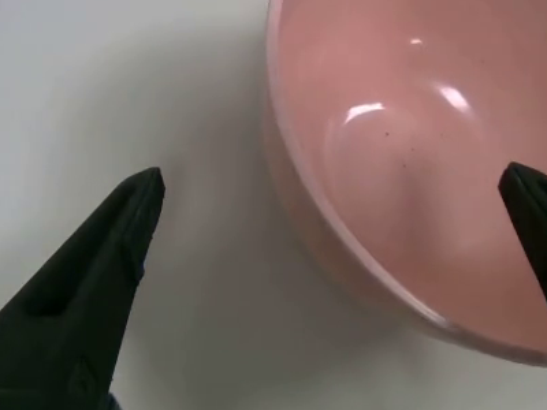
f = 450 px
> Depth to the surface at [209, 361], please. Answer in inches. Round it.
about 6 in
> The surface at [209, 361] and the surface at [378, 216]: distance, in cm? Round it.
about 8 cm
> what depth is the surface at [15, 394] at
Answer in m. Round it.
about 0.07 m
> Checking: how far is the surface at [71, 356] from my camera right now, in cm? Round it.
about 8 cm
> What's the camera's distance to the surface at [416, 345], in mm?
about 179 mm
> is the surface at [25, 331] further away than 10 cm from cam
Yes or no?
no
